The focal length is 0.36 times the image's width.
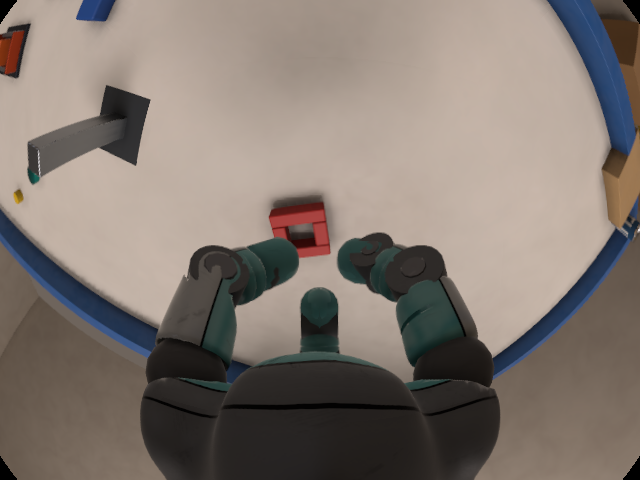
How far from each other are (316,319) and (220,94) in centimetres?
21.9

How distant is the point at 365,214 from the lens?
0.862 ft

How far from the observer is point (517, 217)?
0.263m

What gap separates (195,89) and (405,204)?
0.862ft

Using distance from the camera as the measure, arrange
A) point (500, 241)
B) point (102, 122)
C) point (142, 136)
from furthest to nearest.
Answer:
point (500, 241)
point (142, 136)
point (102, 122)

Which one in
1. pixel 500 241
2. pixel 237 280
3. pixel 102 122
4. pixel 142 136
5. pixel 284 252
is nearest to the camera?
pixel 237 280

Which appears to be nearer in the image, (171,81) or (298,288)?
(171,81)

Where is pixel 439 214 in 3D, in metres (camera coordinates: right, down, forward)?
(0.149, -0.032, 0.263)

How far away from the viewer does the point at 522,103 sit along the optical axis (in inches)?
6.79

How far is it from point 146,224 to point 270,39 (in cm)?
27.8

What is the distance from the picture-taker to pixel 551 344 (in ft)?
4.259

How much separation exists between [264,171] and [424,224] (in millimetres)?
200

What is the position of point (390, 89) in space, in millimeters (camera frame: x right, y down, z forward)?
(68, -145, 185)

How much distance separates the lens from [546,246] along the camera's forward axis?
0.297 meters

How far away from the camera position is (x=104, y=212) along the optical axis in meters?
0.248

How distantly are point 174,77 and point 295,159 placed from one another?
16.4cm

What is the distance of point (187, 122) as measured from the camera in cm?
19.6

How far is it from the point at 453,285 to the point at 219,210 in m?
0.255

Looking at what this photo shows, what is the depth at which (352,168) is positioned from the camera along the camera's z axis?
0.232 meters

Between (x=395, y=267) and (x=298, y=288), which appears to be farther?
(x=298, y=288)

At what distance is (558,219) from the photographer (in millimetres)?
263

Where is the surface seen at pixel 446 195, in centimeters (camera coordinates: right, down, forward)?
(15.2, -5.3, 24.8)

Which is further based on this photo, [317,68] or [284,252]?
[317,68]
